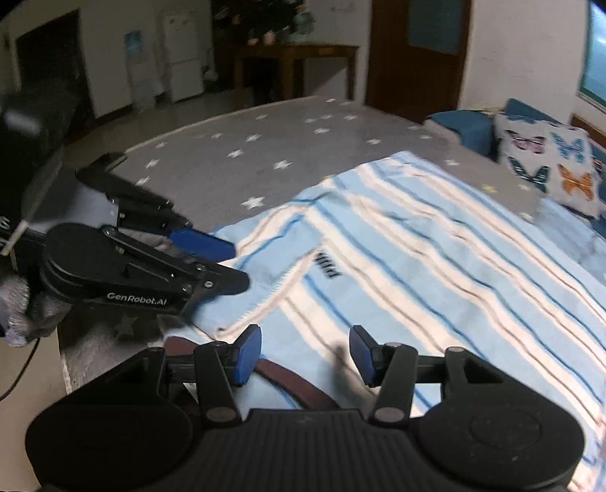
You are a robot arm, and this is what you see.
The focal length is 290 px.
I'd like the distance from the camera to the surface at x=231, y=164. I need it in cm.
39.2 cm.
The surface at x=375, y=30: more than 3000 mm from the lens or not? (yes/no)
No.
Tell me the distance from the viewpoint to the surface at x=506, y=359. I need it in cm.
17.0 cm.
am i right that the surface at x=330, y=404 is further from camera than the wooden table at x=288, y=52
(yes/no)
No.
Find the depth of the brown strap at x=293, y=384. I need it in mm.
159 mm.
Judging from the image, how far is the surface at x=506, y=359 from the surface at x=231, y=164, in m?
0.399 m.
